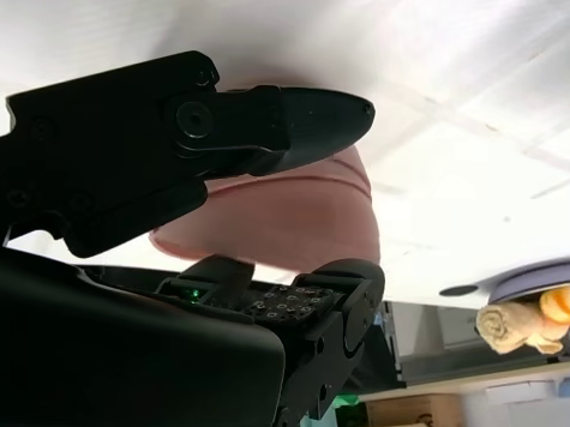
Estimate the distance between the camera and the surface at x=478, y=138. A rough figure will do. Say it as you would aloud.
Three hundred twenty-eight millimetres
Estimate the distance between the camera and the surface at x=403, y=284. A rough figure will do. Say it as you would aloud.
Six hundred seventy-seven millimetres
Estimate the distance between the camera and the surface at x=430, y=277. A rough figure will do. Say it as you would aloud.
Six hundred forty-eight millimetres
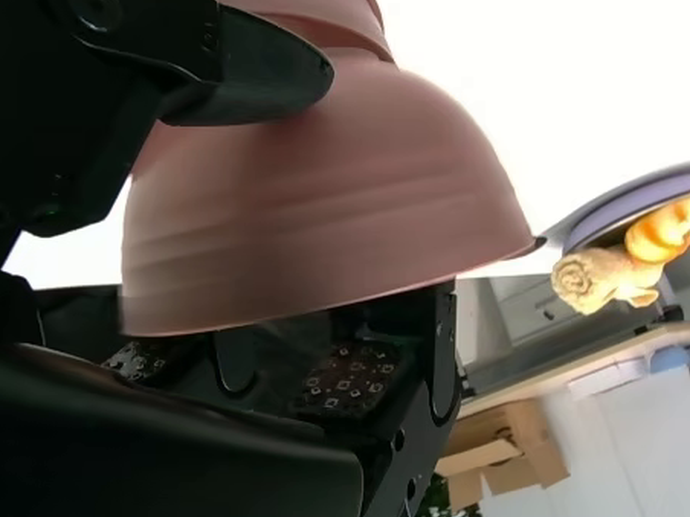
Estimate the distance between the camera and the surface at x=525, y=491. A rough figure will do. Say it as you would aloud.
Two thousand fourteen millimetres
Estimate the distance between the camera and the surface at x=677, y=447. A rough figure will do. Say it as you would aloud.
One thousand seven hundred thirty-four millimetres
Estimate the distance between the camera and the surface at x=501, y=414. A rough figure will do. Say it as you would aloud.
One thousand nine hundred seventy-nine millimetres
